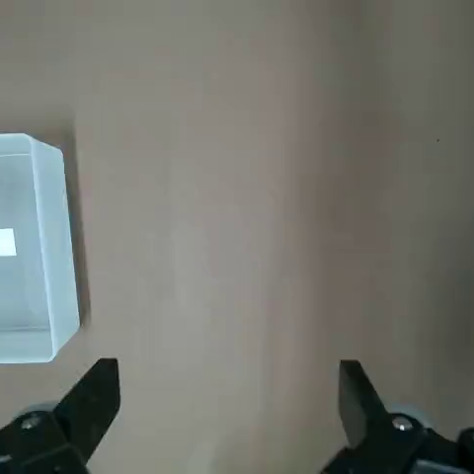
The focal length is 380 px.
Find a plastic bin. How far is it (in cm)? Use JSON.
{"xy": [5, 286], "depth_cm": 63.7}
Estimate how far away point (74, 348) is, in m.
0.65
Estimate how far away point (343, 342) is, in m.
0.65
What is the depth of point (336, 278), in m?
0.63
